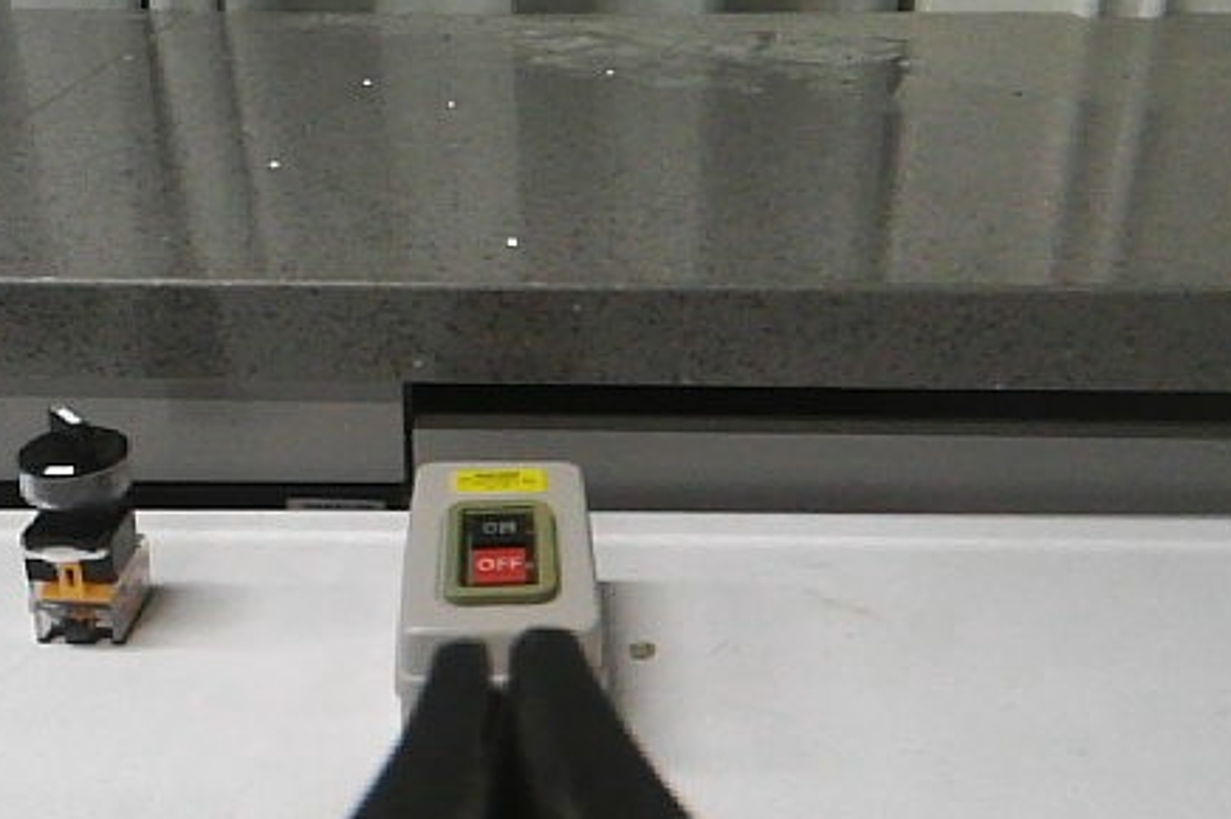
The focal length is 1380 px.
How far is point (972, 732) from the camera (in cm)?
39.8
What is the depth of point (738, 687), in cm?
41.9
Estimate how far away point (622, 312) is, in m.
0.479
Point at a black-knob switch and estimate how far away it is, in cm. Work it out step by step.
Pixel: (77, 529)
Endpoints: (70, 409), (93, 639)
Apparent span = √((93 − 70)² + (639 − 409)²) = 231 px
Real span ≈ 7.4 cm
Depth = focal length × real span ÷ apparent span = 1380 × 7.4 ÷ 231 = 44.2 cm
